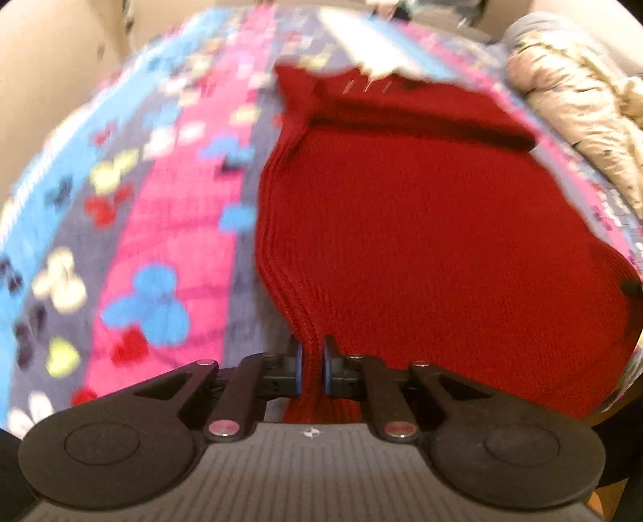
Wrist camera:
Q1. Find the distance between the point at (298, 221) and the camera.
A1. 0.258 metres.

Q2. Depth reading at the point at (70, 214)?
A2. 0.254 metres.

Q3. What's the distance from my viewpoint to the point at (198, 51)?
A3. 0.580 metres.

